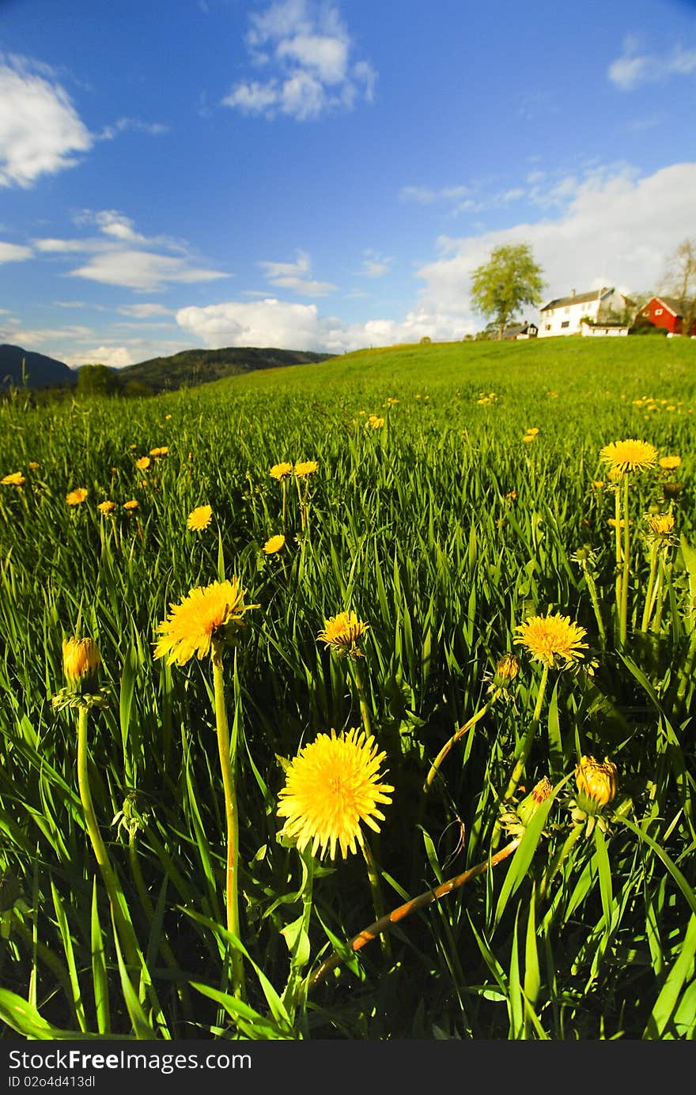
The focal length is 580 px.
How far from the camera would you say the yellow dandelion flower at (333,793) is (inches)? I'd say 8.3 in.
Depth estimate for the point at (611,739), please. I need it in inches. It's roughly 8.5 in from the lens.
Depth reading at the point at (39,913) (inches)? It's about 8.4 in away.
